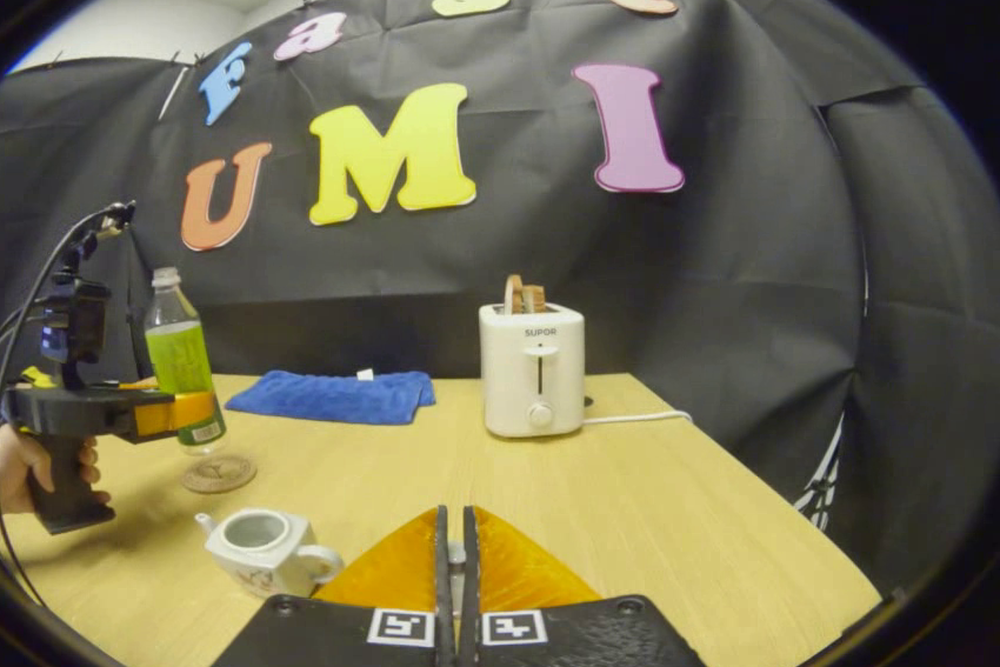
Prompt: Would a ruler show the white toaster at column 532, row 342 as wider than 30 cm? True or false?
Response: false

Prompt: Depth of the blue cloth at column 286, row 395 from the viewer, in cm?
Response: approximately 62.8 cm

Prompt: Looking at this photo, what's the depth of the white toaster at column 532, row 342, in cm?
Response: approximately 44.3 cm

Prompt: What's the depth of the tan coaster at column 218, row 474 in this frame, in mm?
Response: approximately 364 mm

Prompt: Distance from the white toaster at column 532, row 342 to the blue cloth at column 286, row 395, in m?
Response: approximately 0.432 m

